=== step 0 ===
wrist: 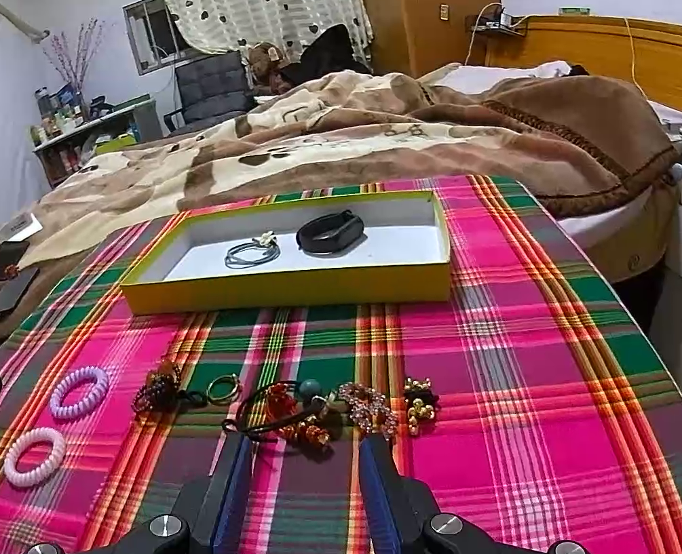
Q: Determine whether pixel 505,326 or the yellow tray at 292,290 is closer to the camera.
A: pixel 505,326
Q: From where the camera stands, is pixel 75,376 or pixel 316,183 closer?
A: pixel 75,376
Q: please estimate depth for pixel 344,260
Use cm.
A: 37.4
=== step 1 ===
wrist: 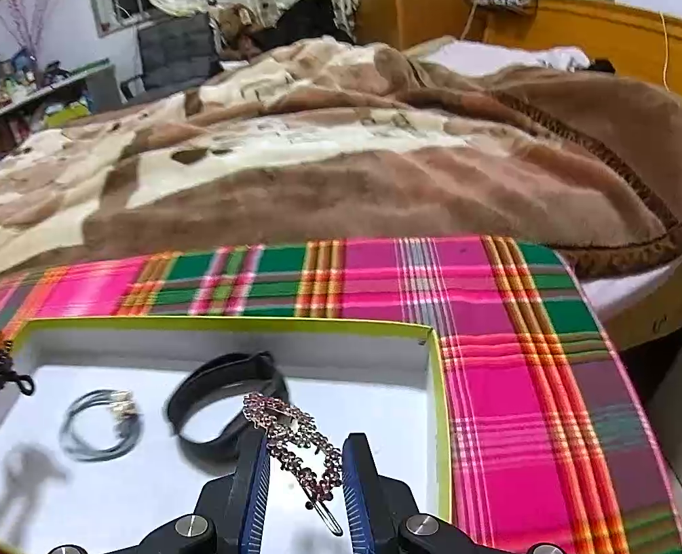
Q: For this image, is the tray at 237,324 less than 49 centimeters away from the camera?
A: yes
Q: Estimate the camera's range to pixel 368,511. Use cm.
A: 7.5
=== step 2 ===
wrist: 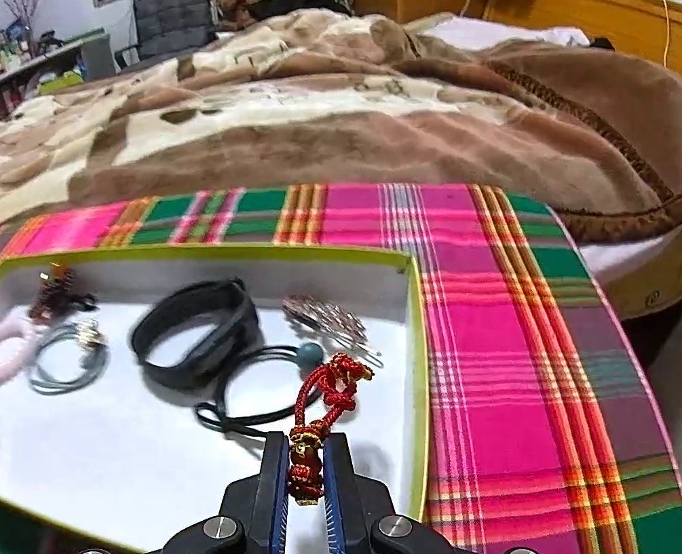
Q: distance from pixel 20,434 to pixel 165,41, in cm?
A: 243.5
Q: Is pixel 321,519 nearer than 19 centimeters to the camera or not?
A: yes
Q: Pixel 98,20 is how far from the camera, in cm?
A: 187.9
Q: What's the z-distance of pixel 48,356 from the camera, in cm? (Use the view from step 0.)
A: 31.6
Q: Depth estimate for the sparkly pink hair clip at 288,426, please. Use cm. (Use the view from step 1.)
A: 13.4
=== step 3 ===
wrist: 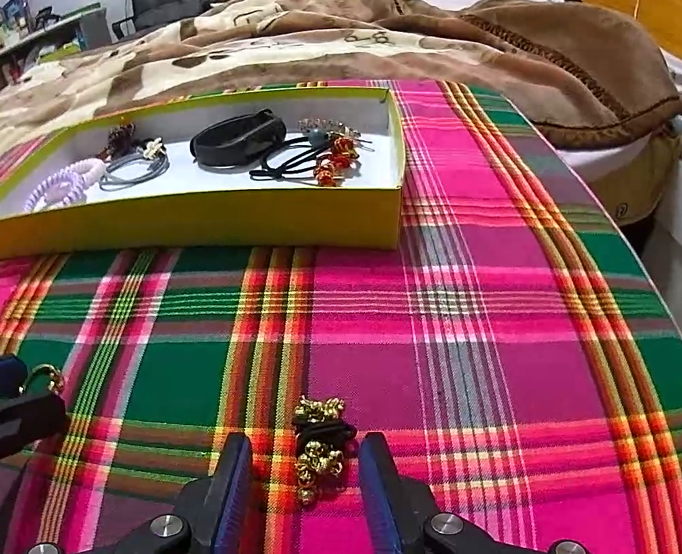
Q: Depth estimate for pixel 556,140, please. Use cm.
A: 54.5
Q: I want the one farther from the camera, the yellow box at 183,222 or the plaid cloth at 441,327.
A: yellow box
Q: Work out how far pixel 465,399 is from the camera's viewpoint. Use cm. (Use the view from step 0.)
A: 22.3
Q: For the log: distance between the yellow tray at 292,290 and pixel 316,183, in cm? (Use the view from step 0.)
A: 50.3
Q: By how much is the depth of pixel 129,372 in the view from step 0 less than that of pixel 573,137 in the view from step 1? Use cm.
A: 36.5
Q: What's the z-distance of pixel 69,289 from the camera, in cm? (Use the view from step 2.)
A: 22.3
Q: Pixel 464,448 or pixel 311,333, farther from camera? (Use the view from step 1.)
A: pixel 311,333
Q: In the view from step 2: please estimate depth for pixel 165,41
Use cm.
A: 194.9
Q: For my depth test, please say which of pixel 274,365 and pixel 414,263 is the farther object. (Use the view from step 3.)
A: pixel 414,263
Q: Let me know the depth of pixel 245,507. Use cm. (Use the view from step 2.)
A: 7.6
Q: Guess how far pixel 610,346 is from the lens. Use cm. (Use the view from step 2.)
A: 19.6
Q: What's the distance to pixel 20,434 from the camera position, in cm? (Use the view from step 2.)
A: 15.5
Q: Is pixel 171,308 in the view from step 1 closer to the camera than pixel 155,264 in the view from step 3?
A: no
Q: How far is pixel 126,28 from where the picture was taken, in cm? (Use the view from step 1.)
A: 197.9
